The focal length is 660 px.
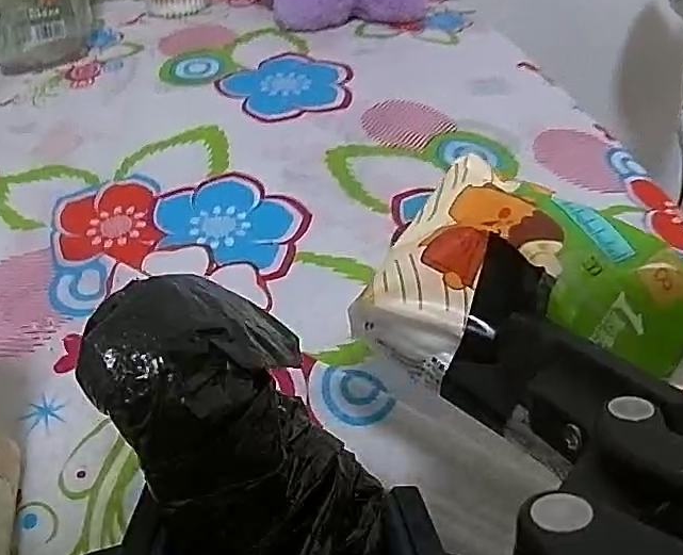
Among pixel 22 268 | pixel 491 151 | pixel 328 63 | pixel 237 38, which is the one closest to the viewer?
pixel 22 268

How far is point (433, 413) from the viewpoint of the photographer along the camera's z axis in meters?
0.219

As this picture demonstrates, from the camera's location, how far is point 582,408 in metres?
0.099

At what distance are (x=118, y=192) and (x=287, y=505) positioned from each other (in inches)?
9.64

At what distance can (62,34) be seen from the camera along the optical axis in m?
0.420

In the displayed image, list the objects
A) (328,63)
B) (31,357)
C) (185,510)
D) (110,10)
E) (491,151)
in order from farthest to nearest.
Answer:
(110,10) > (328,63) > (491,151) > (31,357) > (185,510)

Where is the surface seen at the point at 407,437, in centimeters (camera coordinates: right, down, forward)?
(2.2, 5.2, 21.1)

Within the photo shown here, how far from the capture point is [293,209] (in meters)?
0.300

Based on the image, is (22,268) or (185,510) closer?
(185,510)

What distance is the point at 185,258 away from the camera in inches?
10.86

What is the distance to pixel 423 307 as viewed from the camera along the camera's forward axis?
0.137m

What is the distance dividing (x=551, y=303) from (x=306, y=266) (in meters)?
0.155

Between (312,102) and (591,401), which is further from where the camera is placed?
(312,102)

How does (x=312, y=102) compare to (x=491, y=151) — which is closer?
(x=491, y=151)

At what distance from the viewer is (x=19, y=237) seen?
0.942 feet

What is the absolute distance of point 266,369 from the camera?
107 mm

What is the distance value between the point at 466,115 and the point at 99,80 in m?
0.240

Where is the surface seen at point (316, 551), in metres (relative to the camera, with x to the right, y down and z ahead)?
(-0.004, 0.046, 0.105)

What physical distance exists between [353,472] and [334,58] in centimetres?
35.9

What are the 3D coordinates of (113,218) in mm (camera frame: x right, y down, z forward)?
(-107, -29, 296)

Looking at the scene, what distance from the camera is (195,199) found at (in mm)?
306

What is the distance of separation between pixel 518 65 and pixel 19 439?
387 mm

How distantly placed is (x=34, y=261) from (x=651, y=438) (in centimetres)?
26.6
